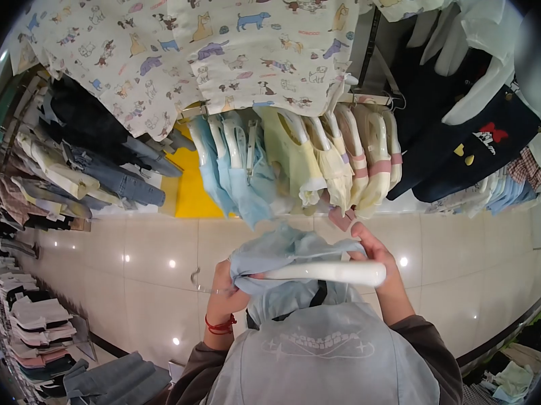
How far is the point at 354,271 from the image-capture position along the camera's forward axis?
0.258 m

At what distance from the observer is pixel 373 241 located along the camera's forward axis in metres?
0.301

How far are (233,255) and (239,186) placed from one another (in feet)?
0.932

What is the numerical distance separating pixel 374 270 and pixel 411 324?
166 millimetres

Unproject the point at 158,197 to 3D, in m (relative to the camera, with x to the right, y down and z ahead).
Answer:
(-0.401, -0.021, 0.674)

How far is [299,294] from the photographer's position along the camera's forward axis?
42.8cm

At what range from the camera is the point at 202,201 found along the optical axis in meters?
1.378

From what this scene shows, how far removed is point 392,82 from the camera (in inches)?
15.07

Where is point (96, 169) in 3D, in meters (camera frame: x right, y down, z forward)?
(-0.491, -0.100, 0.432)

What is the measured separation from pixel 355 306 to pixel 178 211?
53.17 inches

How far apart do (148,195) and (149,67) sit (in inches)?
21.05

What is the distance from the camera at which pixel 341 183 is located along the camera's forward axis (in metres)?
0.489

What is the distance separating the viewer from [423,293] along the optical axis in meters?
1.121

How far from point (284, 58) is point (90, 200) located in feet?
4.126

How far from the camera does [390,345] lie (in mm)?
184

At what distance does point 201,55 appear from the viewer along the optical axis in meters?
0.179

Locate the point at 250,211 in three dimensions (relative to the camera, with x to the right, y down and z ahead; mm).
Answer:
(-57, 26, 593)
